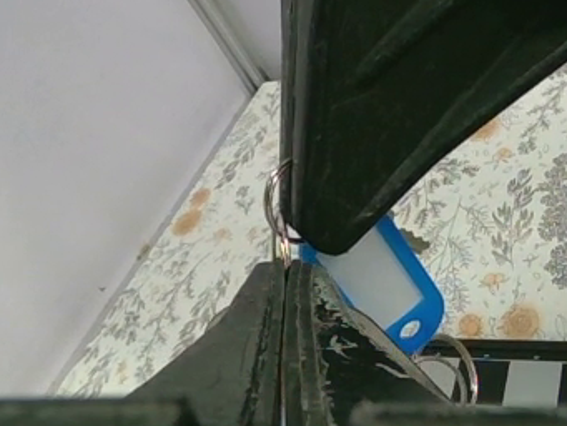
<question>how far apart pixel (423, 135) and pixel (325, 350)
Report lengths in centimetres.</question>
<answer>About 6.3 cm.</answer>
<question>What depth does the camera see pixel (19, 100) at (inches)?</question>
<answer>About 29.6 in.</answer>
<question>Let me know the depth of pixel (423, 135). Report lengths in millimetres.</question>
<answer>About 143 mm.</answer>
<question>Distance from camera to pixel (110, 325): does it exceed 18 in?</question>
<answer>Yes.</answer>
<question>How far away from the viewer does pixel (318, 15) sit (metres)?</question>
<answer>About 0.127 m.</answer>
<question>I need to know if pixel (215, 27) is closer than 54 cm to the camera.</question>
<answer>No.</answer>
